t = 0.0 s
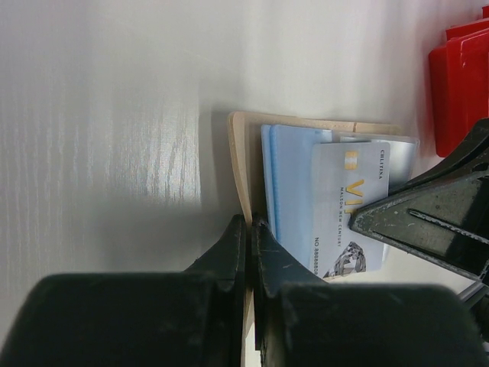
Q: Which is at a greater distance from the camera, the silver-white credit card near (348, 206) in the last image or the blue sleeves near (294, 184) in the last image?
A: the silver-white credit card
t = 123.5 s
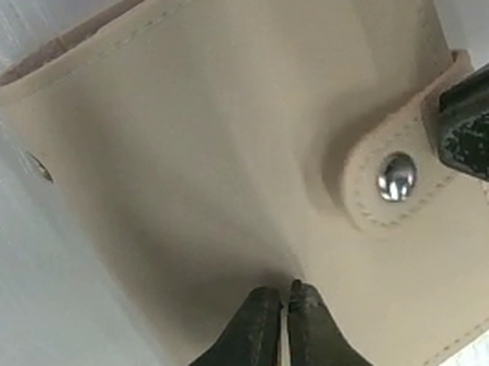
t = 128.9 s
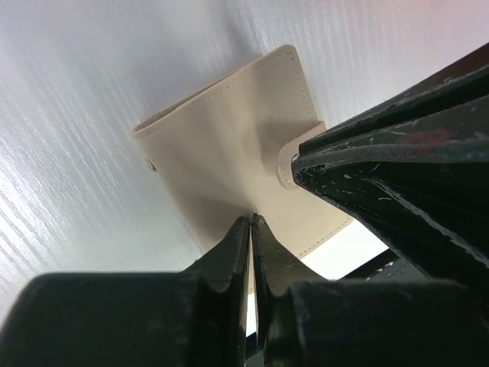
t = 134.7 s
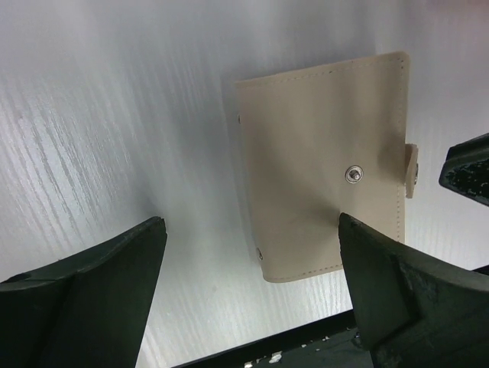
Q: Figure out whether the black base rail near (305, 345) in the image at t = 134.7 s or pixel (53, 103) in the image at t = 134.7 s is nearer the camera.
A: pixel (53, 103) in the image at t = 134.7 s
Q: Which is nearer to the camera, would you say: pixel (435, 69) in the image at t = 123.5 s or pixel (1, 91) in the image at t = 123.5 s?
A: pixel (1, 91) in the image at t = 123.5 s
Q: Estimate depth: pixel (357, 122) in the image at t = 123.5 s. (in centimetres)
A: 14.0 centimetres
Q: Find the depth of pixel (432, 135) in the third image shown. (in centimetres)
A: 6.2 centimetres
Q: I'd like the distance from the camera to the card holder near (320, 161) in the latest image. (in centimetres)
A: 14.2 centimetres
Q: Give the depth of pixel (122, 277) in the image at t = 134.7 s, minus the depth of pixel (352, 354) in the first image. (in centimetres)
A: 7.1 centimetres
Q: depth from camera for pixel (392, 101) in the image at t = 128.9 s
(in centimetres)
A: 8.3 centimetres
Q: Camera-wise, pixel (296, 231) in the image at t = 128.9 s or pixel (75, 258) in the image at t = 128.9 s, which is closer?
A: pixel (75, 258) in the image at t = 128.9 s
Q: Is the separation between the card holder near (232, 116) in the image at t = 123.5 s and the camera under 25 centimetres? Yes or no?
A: yes
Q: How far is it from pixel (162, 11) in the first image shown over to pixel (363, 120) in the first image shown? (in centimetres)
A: 14.9 centimetres
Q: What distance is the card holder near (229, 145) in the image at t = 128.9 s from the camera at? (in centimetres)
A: 13.1 centimetres
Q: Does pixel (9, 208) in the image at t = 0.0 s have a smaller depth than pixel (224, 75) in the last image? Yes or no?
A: yes
